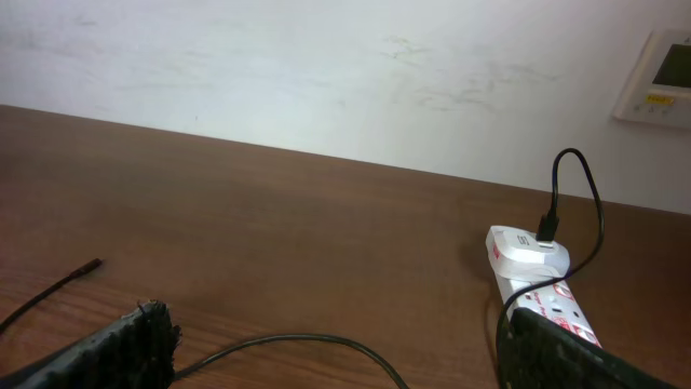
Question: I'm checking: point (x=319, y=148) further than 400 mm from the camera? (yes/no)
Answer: yes

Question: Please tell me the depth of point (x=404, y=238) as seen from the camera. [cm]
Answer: 44.0

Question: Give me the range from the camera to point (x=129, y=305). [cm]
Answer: 30.3

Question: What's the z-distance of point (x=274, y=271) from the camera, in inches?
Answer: 14.2

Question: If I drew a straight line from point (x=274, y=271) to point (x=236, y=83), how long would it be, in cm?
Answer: 38.5

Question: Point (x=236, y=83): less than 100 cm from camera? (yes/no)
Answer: yes

